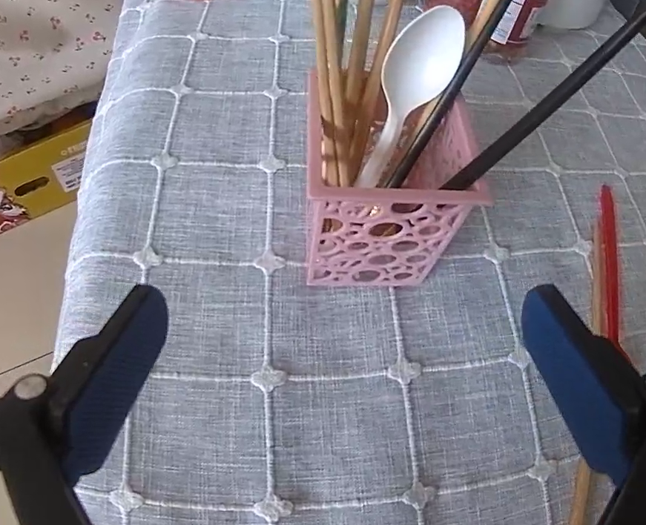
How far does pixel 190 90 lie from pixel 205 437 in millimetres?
244

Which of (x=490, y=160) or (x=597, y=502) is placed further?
(x=597, y=502)

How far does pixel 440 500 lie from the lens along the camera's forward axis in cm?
20.7

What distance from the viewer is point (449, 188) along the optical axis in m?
0.187

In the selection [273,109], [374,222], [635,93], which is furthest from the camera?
[635,93]

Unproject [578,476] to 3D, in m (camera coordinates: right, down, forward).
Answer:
(0.139, 0.130, 0.209)

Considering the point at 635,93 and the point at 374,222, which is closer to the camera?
the point at 374,222

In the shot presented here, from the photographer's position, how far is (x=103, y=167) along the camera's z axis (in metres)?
0.284

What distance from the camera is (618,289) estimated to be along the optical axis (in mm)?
269

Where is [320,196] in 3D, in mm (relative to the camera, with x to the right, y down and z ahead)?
(-1, -25, 172)

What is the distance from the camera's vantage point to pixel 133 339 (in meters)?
0.095

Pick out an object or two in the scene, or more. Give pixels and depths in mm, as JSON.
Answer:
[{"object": "grey checked tablecloth", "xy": [215, 365], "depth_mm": 234}]

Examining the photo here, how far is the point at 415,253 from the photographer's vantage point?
229 millimetres

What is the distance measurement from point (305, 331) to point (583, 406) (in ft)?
0.592

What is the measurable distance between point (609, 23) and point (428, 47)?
0.438 m

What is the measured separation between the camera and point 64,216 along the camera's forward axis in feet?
1.986

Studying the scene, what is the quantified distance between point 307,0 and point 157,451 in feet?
1.300

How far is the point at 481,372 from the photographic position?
0.241 meters
